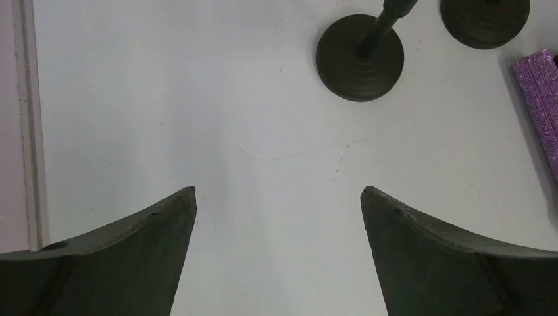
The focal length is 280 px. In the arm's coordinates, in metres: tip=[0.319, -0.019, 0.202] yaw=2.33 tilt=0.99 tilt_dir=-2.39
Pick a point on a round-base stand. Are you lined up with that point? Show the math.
Round-base stand: pixel (359, 61)
Going straight down, the gripper lands at: (276, 193)
Error right in the image ~ 0.102 m
Error up in the image ~ 0.160 m
Image right, in the arm's axes = (cos(yaw), sin(yaw)) = (cos(2.33), sin(2.33)) = (-0.688, 0.725)
Image up, in the arm's axes = (-sin(yaw), cos(yaw)) = (-0.725, -0.688)
Move = error right * image right + error up * image up = 0.102 * (-0.688, 0.725) + 0.160 * (-0.725, -0.688) = (-0.186, -0.036) m
Goal = tip + move = (0.319, -0.019) + (-0.186, -0.036) = (0.133, -0.055) m
Distance to move = sqrt((-0.186)**2 + (-0.036)**2) = 0.189 m
Lined up (within 0.02 m)? 0.189 >= 0.02, so no
